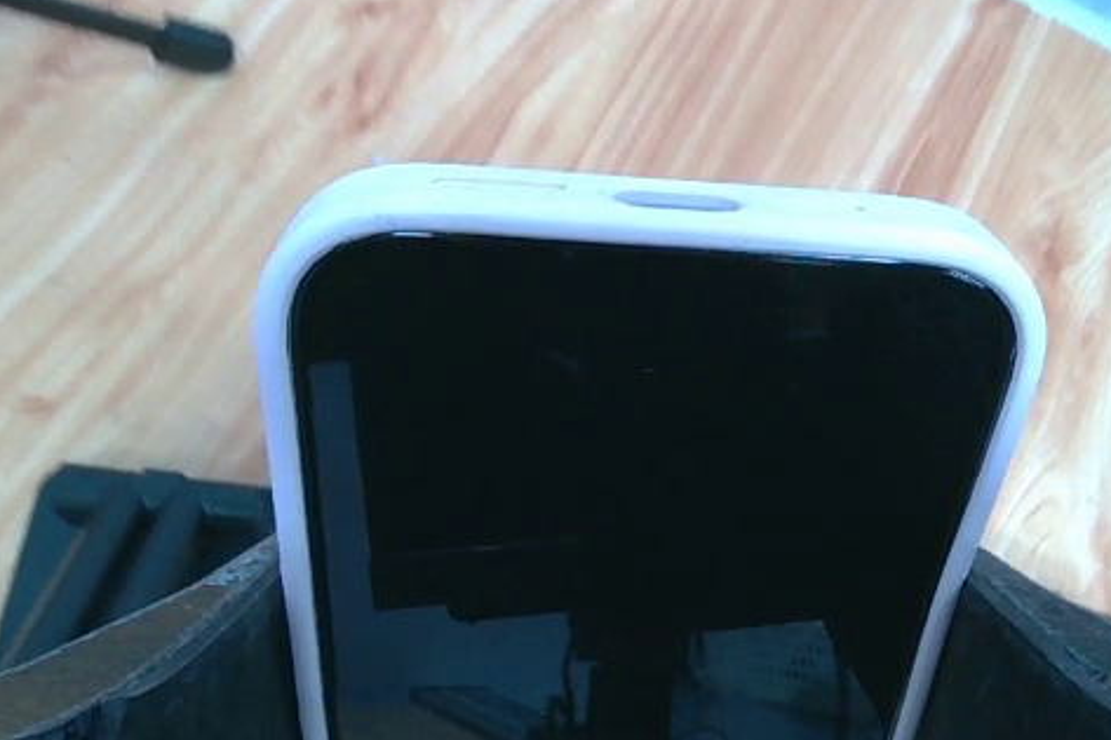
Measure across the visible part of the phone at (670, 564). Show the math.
Physical span ~ 7.3 cm
Endpoints: (280, 564), (971, 564)
Span in pixels = 971 - 280 = 691 px
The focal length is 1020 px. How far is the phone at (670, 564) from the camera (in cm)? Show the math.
Distance = focal length * physical span / span in pixels = 1020 * 7.3 / 691 = 10.8 cm
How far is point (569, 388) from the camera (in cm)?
9.7
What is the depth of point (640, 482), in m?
0.104
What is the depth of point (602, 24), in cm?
34.3
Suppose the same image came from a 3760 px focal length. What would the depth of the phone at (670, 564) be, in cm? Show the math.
Distance = focal length * physical span / span in pixels = 3760 * 7.3 / 691 = 39.7 cm
